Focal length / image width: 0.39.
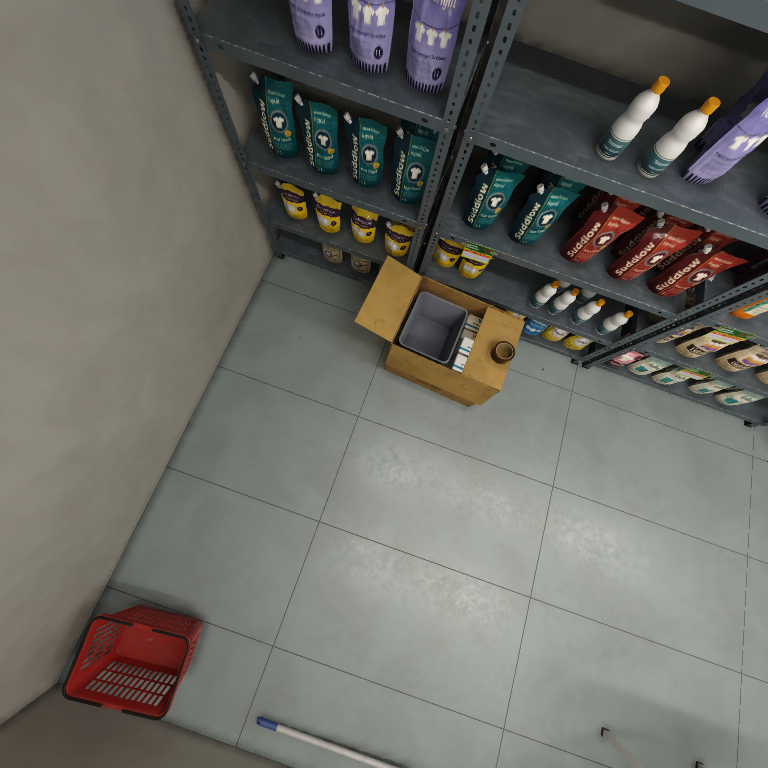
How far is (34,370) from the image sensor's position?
918mm

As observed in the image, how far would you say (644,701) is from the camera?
5.444 ft

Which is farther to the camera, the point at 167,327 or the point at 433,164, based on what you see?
the point at 167,327

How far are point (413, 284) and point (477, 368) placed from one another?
20.39 inches

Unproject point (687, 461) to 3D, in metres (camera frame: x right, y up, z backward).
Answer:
(1.857, -0.474, -1.977)

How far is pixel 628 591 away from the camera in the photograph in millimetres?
1776

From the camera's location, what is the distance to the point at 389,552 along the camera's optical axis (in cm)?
172.2

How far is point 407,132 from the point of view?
4.076 feet

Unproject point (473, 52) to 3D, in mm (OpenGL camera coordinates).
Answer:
(222, 823, -802)

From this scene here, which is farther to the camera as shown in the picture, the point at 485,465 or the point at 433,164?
the point at 485,465

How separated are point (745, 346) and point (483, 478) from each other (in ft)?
4.873

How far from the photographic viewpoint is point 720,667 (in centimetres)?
172.6

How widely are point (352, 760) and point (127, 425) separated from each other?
1836 mm

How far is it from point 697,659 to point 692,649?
50mm

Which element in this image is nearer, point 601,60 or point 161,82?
point 161,82

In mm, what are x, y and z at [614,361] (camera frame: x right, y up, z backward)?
(1359, 133, -1905)

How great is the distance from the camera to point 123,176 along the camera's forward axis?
97.1cm

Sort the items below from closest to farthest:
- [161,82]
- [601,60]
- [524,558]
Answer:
[161,82] < [601,60] < [524,558]

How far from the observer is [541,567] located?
1.768 meters

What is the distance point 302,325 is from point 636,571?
2374 millimetres

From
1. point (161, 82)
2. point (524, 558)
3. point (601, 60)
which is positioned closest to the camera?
point (161, 82)

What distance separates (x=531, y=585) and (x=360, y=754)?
1.125 metres

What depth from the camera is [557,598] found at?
173.8 centimetres
